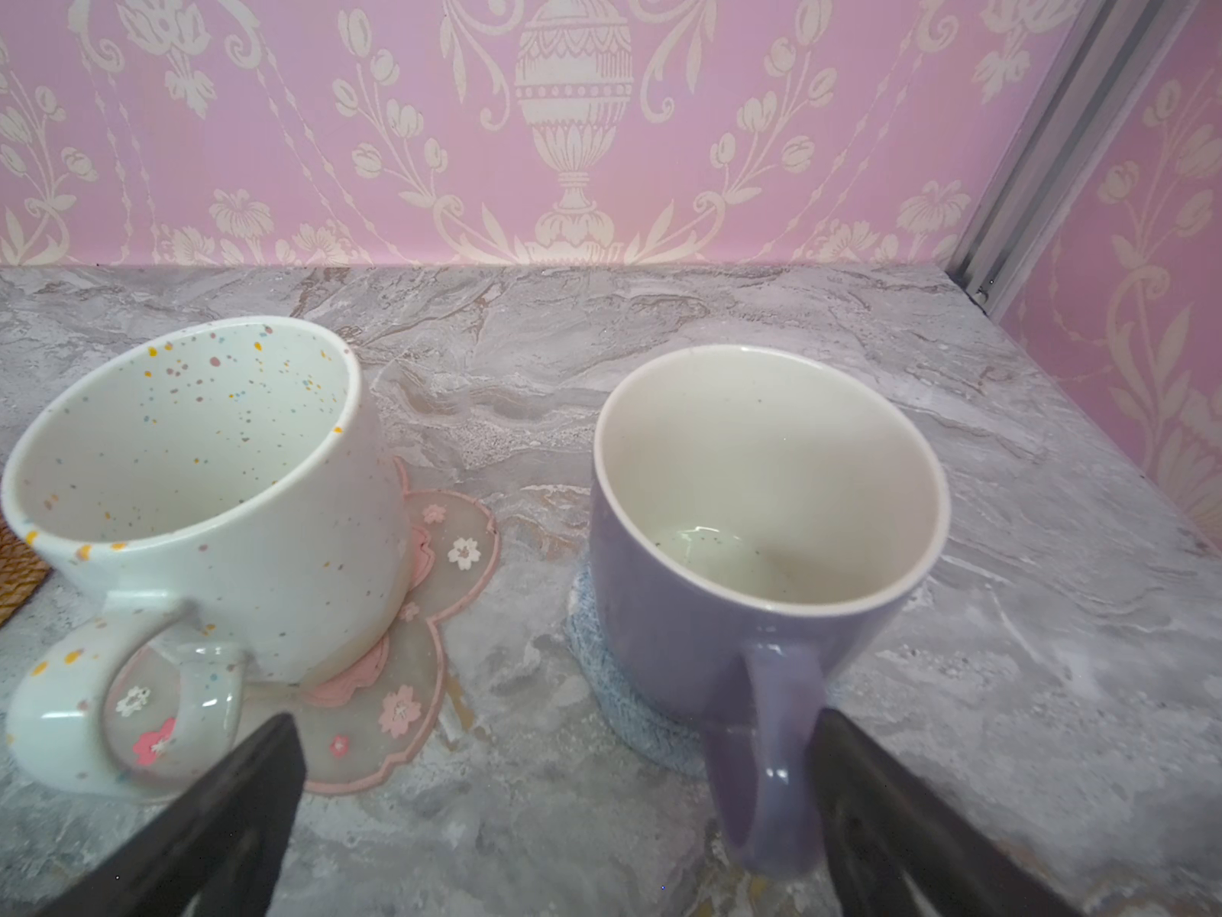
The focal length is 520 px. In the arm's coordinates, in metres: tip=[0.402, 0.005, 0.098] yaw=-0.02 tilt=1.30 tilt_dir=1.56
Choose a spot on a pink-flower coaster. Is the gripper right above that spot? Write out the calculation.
Pink-flower coaster: pixel (366, 717)
Spot straight below the gripper: (558, 863)
Gap right in the image ≈ -0.067 m
Gap up in the image ≈ 0.039 m
Image right, in the arm's axes = (cos(yaw), sin(yaw)) = (cos(-0.02), sin(-0.02)) = (1.000, -0.020)
Image up, in the arm's axes = (-sin(yaw), cos(yaw)) = (0.020, 1.000)
Move = gap right * image right + gap up * image up = -0.067 * (1.000, -0.020) + 0.039 * (0.020, 1.000) = (-0.066, 0.040) m
New position = tip + move = (0.402, 0.005) + (-0.066, 0.040) = (0.336, 0.045) m
Distance to move = sqrt((-0.066)^2 + 0.040^2) = 0.077 m
Lined up (within 0.02 m)? 0.077 >= 0.02, so no
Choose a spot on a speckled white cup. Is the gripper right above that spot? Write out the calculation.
Speckled white cup: pixel (203, 485)
Spot straight below the gripper: (558, 863)
Gap right in the image ≈ -0.133 m
Gap up in the image ≈ 0.099 m
Image right, in the arm's axes = (cos(yaw), sin(yaw)) = (cos(-0.02), sin(-0.02)) = (1.000, -0.020)
Image up, in the arm's axes = (-sin(yaw), cos(yaw)) = (0.020, 1.000)
Move = gap right * image right + gap up * image up = -0.133 * (1.000, -0.020) + 0.099 * (0.020, 1.000) = (-0.131, 0.102) m
New position = tip + move = (0.402, 0.005) + (-0.131, 0.102) = (0.271, 0.107) m
Distance to move = sqrt((-0.131)^2 + 0.102^2) = 0.166 m
Lined up (within 0.02 m)? 0.166 >= 0.02, so no
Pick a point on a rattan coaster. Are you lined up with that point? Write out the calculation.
Rattan coaster: pixel (9, 571)
Spot straight below the gripper: (558, 863)
Gap right in the image ≈ -0.236 m
Gap up in the image ≈ 0.094 m
Image right, in the arm's axes = (cos(yaw), sin(yaw)) = (cos(-0.02), sin(-0.02)) = (1.000, -0.020)
Image up, in the arm's axes = (-sin(yaw), cos(yaw)) = (0.020, 1.000)
Move = gap right * image right + gap up * image up = -0.236 * (1.000, -0.020) + 0.094 * (0.020, 1.000) = (-0.234, 0.099) m
New position = tip + move = (0.402, 0.005) + (-0.234, 0.099) = (0.168, 0.104) m
Distance to move = sqrt((-0.234)^2 + 0.099^2) = 0.254 m
Lined up (within 0.02 m)? 0.254 >= 0.02, so no
